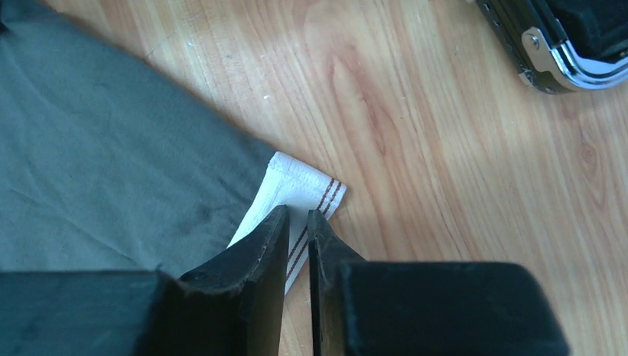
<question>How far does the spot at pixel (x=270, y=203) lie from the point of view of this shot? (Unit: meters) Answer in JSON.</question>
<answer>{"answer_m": 0.154}</answer>
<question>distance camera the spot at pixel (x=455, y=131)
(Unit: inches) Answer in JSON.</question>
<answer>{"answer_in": 5.5}</answer>
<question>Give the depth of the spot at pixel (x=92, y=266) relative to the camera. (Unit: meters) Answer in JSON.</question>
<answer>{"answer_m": 0.174}</answer>
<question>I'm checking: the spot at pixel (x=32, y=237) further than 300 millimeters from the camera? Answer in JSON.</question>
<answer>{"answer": false}</answer>
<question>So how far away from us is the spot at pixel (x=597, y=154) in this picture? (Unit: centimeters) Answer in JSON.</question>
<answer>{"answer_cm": 13.2}</answer>
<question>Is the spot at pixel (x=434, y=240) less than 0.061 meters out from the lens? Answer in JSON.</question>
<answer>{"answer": false}</answer>
